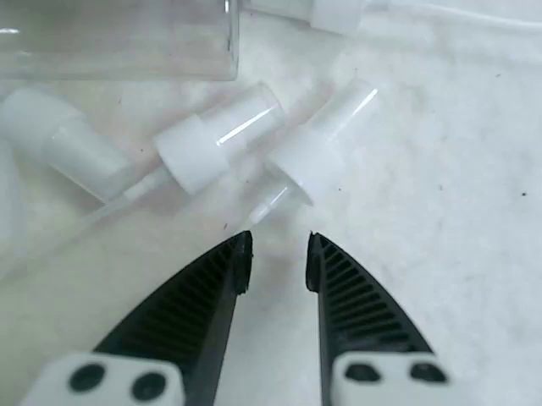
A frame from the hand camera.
**Can you tell me which is farther away, the spot at (417, 363) or the spot at (13, 358)?**
The more distant is the spot at (13, 358).

**Taking depth into account, what's the distance between the spot at (66, 192) and the spot at (417, 363), in centimetres?**
Estimated: 13.1 centimeters.

**How distant is the spot at (200, 145) from the spot at (113, 308), in centimetres?**
Approximately 7.0 centimeters.

